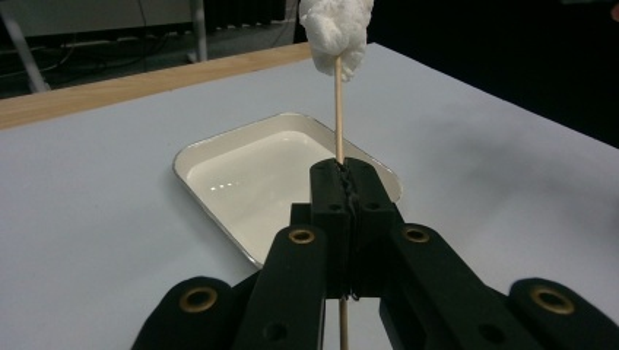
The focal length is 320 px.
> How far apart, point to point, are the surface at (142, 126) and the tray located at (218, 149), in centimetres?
Somewhere around 8.8 centimetres.
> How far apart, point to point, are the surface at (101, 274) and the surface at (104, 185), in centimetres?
Somewhere around 8.1 centimetres.
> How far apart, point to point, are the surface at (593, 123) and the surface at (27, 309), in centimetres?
Somewhere around 88.3 centimetres.
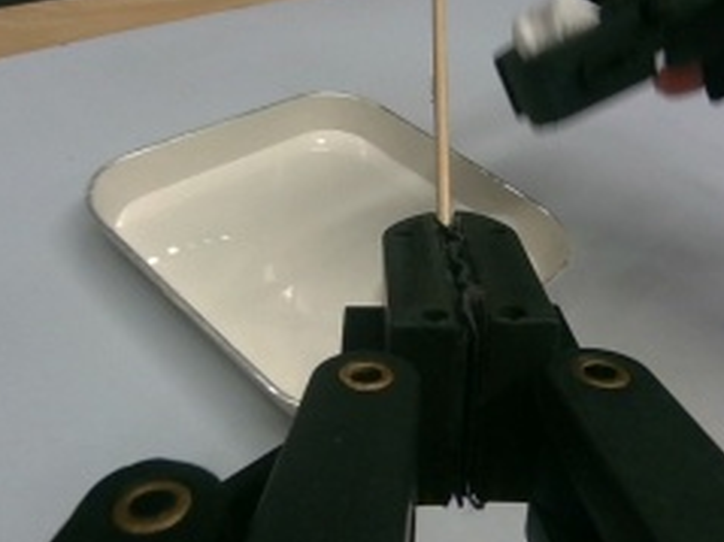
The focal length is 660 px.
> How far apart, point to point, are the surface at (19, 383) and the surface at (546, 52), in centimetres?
Somewhere around 18.5 centimetres.
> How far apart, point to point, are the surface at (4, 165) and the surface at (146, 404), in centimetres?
Somewhere around 13.6 centimetres.
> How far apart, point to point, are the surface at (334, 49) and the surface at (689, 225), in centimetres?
Somewhere around 22.5 centimetres.
